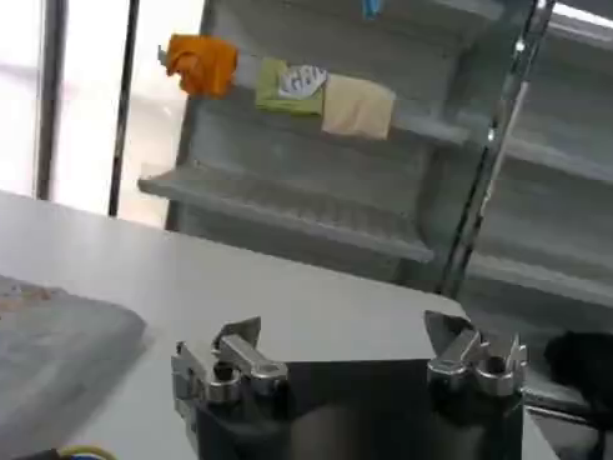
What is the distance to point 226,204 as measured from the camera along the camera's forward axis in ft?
4.013

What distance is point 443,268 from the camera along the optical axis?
1132mm

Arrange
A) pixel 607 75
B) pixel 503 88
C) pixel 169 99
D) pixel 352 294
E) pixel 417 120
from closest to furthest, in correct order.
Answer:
pixel 352 294 → pixel 503 88 → pixel 417 120 → pixel 607 75 → pixel 169 99

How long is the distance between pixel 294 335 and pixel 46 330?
24.2cm

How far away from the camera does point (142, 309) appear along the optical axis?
18.29 inches

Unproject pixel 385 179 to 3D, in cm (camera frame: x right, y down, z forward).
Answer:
(30.0, -19.0, 155.1)

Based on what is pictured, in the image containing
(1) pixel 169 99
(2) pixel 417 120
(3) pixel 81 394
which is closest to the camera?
(3) pixel 81 394

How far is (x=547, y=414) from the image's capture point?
1.190 metres

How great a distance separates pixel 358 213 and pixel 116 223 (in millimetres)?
897

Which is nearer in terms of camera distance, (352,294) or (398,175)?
(352,294)

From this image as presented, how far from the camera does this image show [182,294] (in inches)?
20.42

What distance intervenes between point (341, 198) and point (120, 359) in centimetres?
126.8

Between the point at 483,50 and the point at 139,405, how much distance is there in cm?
132.2

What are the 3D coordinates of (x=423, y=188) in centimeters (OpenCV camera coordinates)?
(44.3, -15.7, 152.8)

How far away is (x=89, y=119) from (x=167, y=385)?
5.948ft

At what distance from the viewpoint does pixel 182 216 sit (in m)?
1.609

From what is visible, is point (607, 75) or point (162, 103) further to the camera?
point (162, 103)

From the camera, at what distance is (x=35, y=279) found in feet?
1.567

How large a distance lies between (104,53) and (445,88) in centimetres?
139.8

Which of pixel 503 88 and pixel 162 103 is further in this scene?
pixel 162 103

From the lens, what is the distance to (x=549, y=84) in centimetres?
142.9

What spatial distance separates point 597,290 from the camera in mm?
1253

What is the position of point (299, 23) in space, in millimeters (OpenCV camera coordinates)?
(-24, -734, 1483)
